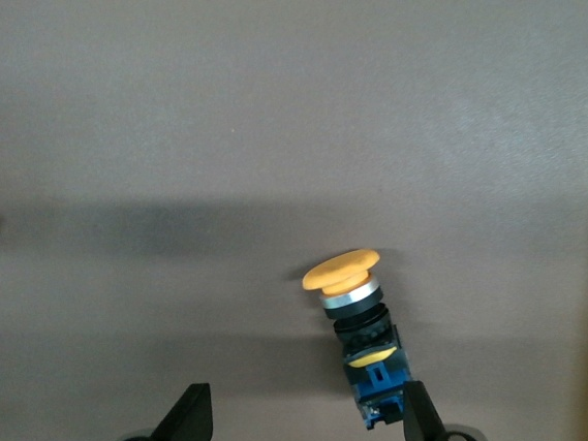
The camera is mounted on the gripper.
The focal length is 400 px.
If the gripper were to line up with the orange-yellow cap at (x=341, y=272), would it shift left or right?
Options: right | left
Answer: right
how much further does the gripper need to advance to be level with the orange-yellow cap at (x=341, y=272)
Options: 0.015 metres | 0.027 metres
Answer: 0.027 metres
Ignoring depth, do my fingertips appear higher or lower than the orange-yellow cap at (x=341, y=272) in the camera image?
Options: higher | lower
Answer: lower
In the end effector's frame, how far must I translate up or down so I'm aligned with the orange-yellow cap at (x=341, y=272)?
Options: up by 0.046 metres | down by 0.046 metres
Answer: up by 0.046 metres
